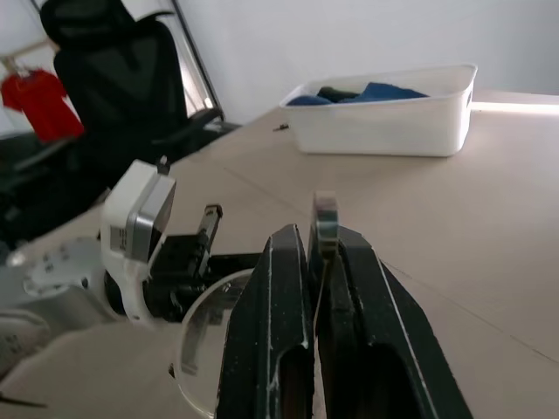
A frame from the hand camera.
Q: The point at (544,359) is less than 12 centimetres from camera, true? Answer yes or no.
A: No
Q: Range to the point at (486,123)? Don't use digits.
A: Forty-six centimetres
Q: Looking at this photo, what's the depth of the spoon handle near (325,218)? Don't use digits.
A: Seven centimetres
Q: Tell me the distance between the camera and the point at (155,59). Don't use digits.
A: One hundred centimetres
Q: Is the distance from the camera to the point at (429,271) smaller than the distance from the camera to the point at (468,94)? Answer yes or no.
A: Yes
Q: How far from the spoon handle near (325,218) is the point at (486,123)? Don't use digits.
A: Fifty centimetres
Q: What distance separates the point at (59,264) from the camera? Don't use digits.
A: Twenty-four centimetres
